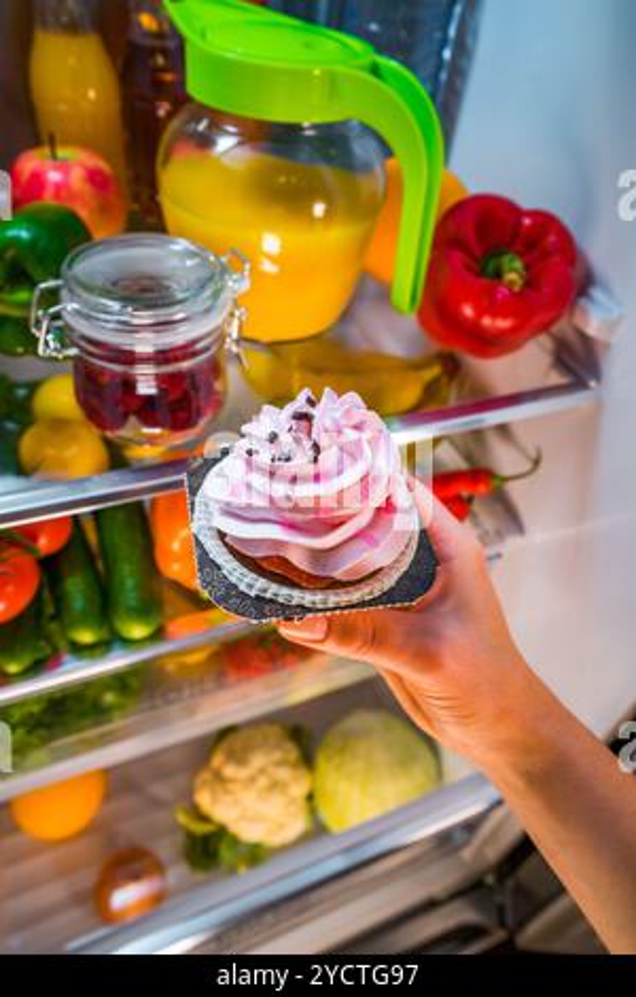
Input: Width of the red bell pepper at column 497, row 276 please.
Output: approx. 9.4 cm
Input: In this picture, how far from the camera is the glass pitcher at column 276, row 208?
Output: approx. 74.8 cm
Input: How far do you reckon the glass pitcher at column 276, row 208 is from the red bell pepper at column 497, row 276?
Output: approx. 13.5 cm
